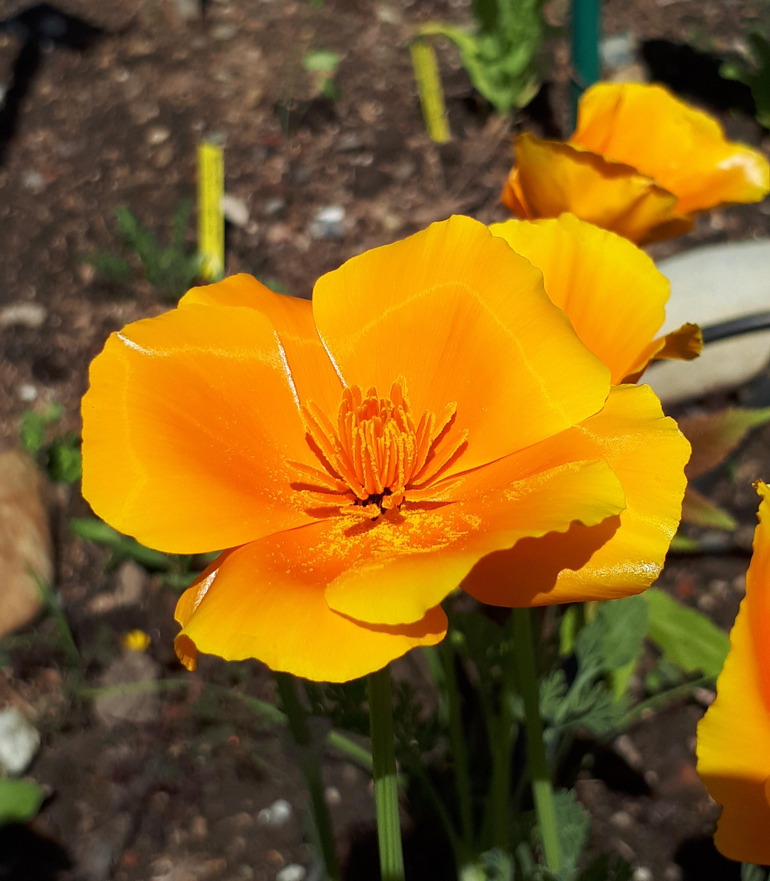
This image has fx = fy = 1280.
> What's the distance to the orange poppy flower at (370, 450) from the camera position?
0.161 meters
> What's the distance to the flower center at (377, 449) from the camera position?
0.161 meters
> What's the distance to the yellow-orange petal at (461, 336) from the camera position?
0.168 meters
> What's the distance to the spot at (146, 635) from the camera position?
0.309 meters
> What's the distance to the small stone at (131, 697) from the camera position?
0.293 meters
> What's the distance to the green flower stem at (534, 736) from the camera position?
0.170 meters
